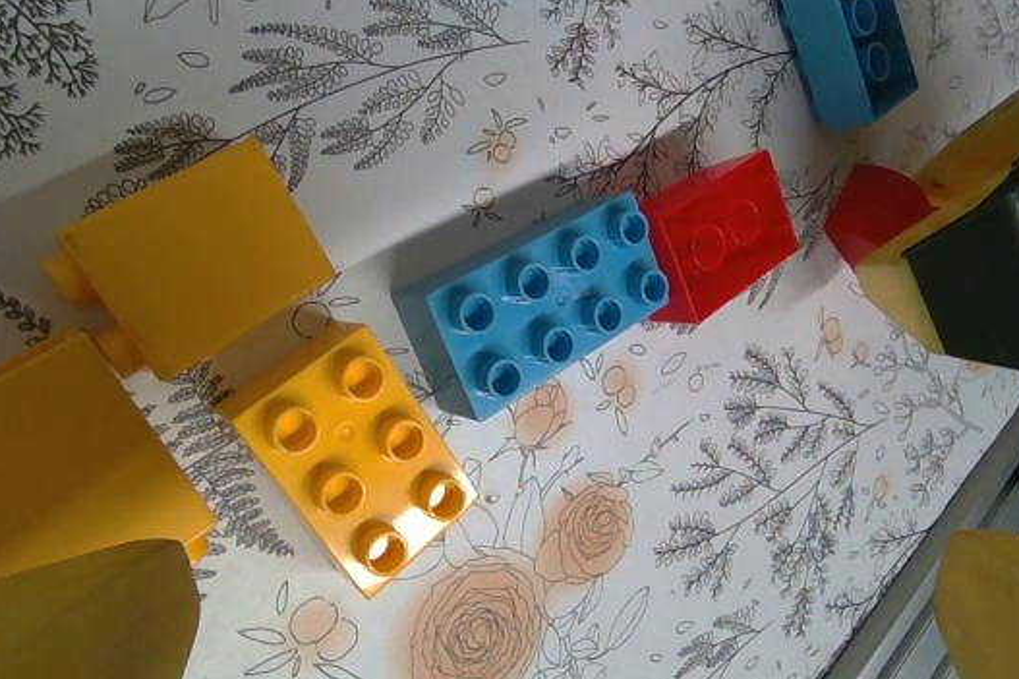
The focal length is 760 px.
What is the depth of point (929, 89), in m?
0.31
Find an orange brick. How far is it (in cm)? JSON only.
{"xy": [356, 455], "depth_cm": 15.2}
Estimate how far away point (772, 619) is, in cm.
25.3
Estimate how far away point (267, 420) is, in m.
0.14
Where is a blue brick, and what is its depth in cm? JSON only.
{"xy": [538, 302], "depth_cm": 17.6}
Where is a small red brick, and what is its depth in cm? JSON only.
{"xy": [722, 235], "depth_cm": 20.7}
